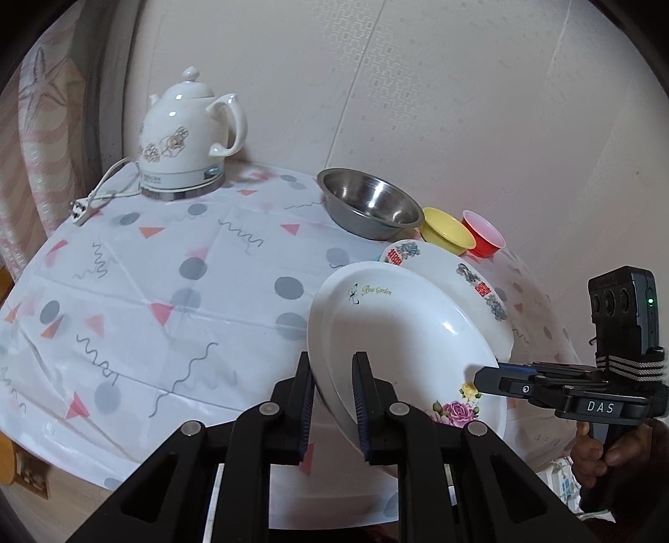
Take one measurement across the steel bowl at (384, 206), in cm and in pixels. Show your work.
Physical size: about 14.6 cm
Opposite edges: (318, 184), (415, 227)
Size in the image = sqrt((415 - 318)^2 + (227 - 184)^2) = 106 px
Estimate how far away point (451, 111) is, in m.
0.379
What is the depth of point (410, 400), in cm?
15.0
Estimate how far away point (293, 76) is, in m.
0.328
